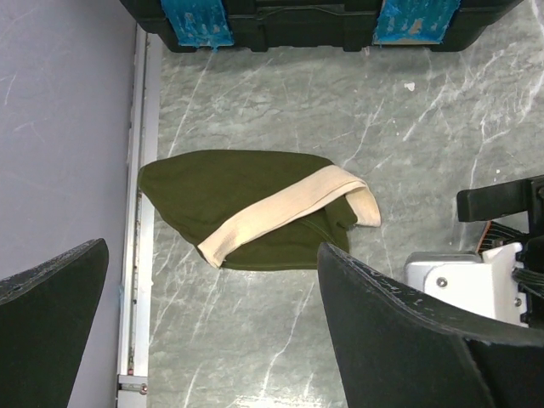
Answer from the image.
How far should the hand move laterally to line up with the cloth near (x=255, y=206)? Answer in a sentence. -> It comes to 1.5 in to the right.
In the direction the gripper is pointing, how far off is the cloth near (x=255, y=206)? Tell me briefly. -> 7.6 in from the fingertips.
